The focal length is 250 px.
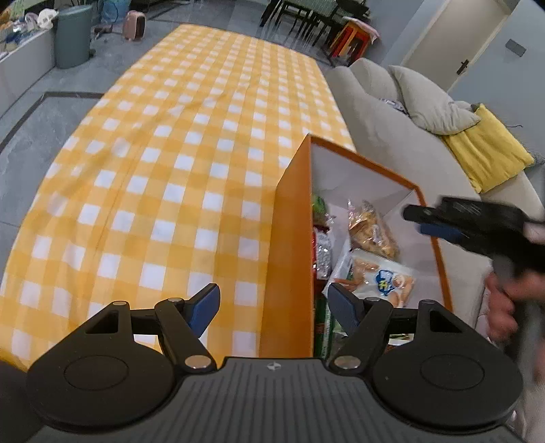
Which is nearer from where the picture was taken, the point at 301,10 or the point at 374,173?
the point at 374,173

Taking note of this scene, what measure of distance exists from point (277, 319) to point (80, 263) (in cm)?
23.0

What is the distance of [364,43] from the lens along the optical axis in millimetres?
2065

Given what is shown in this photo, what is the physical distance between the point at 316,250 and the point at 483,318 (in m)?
0.459

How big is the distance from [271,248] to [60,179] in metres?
0.319

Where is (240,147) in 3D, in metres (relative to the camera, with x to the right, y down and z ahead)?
(-0.057, -0.137, 0.419)

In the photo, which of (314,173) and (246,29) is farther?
(246,29)

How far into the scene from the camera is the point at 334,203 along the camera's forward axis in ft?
1.366

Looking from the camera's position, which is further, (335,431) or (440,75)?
(440,75)

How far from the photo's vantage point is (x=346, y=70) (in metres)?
1.050

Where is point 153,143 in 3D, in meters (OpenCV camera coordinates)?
(-0.191, -0.133, 0.355)

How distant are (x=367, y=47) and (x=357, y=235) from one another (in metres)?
2.884

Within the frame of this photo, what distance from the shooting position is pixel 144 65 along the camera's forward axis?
0.469 meters

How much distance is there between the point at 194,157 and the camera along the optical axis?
1.217ft

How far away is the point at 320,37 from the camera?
110.32 inches

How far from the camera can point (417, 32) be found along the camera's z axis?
5.366 ft

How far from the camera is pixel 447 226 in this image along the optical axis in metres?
0.197
